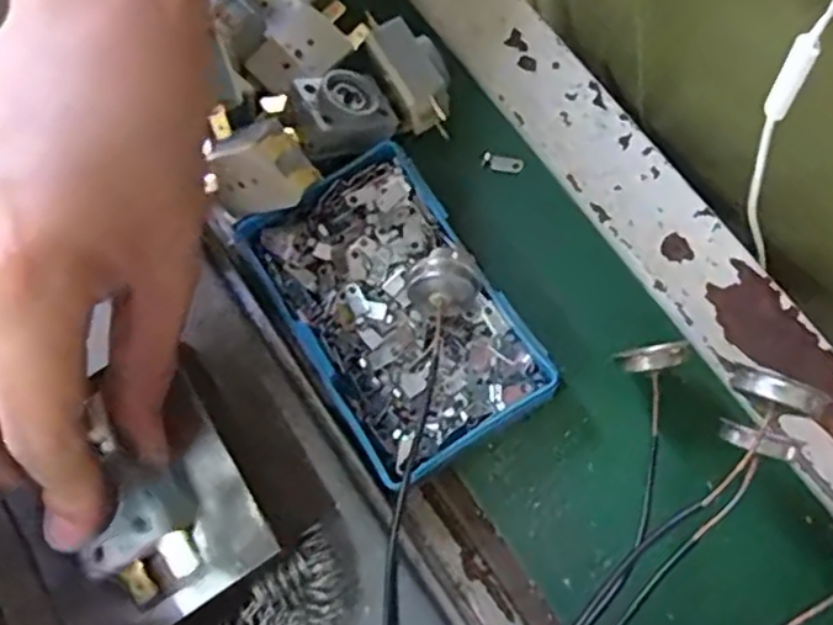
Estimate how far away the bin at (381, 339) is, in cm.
28.4
